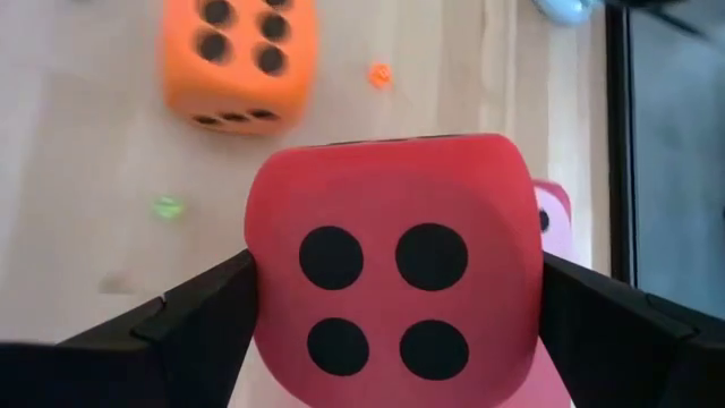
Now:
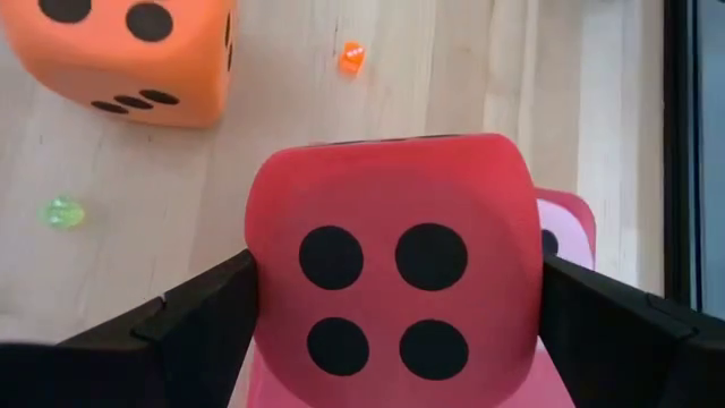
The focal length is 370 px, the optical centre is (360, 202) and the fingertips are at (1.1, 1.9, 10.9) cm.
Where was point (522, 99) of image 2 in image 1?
[507, 105]
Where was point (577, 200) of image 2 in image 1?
[558, 186]
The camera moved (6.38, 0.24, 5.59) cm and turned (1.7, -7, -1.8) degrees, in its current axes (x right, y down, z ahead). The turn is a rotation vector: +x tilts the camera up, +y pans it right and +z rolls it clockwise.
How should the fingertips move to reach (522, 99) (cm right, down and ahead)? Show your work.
Same point in image 1: (507, 105)
Lens distortion: small
Corrected for the turn = (507, 105) rotated by (-1.7, 7, 1.8) degrees = (564, 117)
Parallax in x = 564 − 522 = 42 px
Pixels from centre = 564 − 360 = 204 px
Depth = (focal length × move right − pixels from centre × move ahead) ÷ parallax = (370 × 6.38 − 204 × 5.59) ÷ 42 = (2360.6 − 1140.36) ÷ 42 = 1220.24 ÷ 42 = 29.1 cm
Right of the camera = (x − centre x) × depth ÷ focal length = (522 − 360) × 29.1 ÷ 370 = 12.7 cm
Down from the camera = (y − centre y) × depth ÷ focal length = (99 − 202) × 29.1 ÷ 370 = -8.1 cm
From the fingertips = (right, down, depth) − fingertips = (12.7, -8.1, 29.1) − (1.1, 1.9, 10.9) = (11.6, -10.0, 18.2) cm
Between the fingers? no
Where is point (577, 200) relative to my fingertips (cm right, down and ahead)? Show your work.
Same point in image 1: (558, 186)
Lens distortion: small
Corrected for the turn = (558, 186) rotated by (-1.7, 7, 1.8) degrees = (621, 204)
Parallax in x = 621 − 577 = 44 px
Pixels from centre = 621 − 360 = 261 px
Depth = (focal length × move right − pixels from centre × move ahead) ÷ parallax = (370 × 6.38 − 261 × 5.59) ÷ 44 = (2360.6 − 1458.99) ÷ 44 = 901.61 ÷ 44 = 20.5 cm
Right of the camera = (x − centre x) × depth ÷ focal length = (577 − 360) × 20.5 ÷ 370 = 12.0 cm
Down from the camera = (y − centre y) × depth ÷ focal length = (200 − 202) × 20.5 ÷ 370 = -0.1 cm
From the fingertips = (right, down, depth) − fingertips = (12.0, -0.1, 20.5) − (1.1, 1.9, 10.9) = (10.9, -2.0, 9.6) cm
Between the fingers? no
